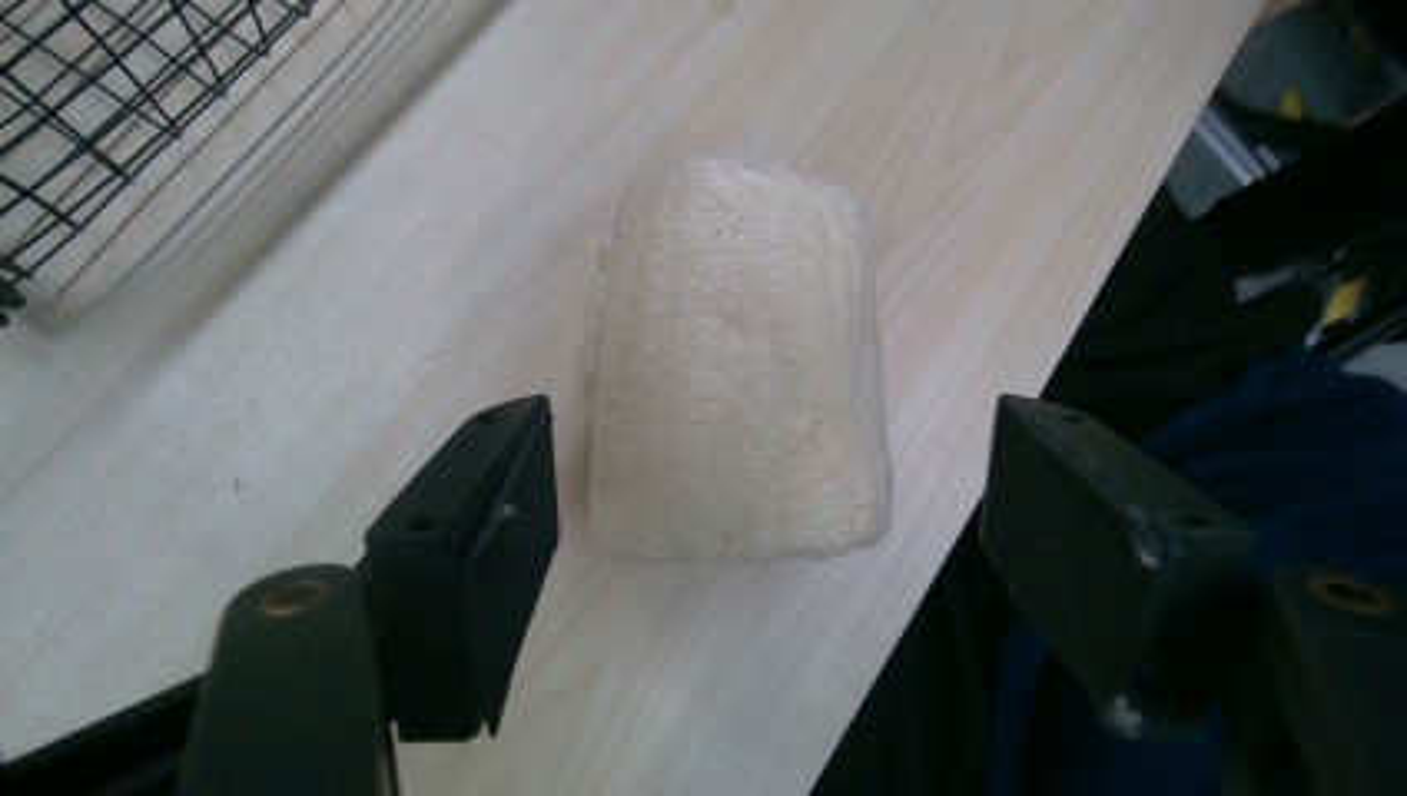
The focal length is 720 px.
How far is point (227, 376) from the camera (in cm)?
15.5
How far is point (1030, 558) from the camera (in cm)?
9.2
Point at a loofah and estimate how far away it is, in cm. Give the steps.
Position in the image: (741, 356)
Edge pixels: (740, 157), (740, 558)
Size in pixels = 558 − 157 = 401 px
Actual size ≈ 7.7 cm
Distance from the camera = focal length × actual size / size in pixels = 720 × 7.7 / 401 = 13.8 cm
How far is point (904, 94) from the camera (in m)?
0.220
